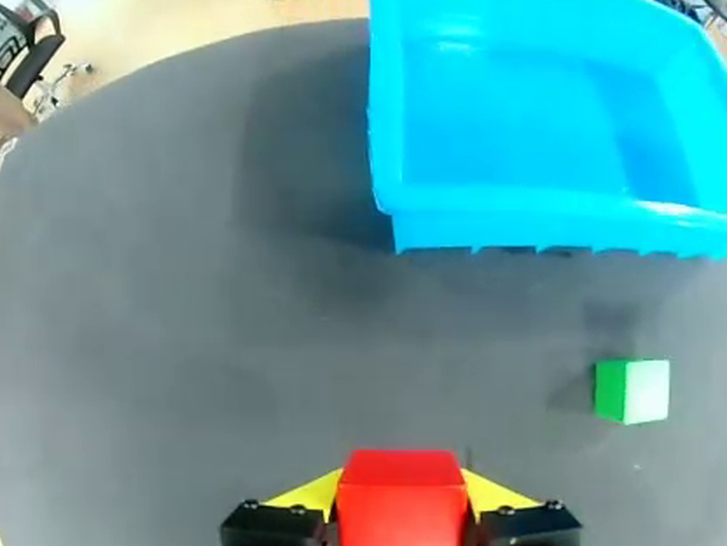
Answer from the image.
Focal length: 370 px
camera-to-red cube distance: 7.7 centimeters
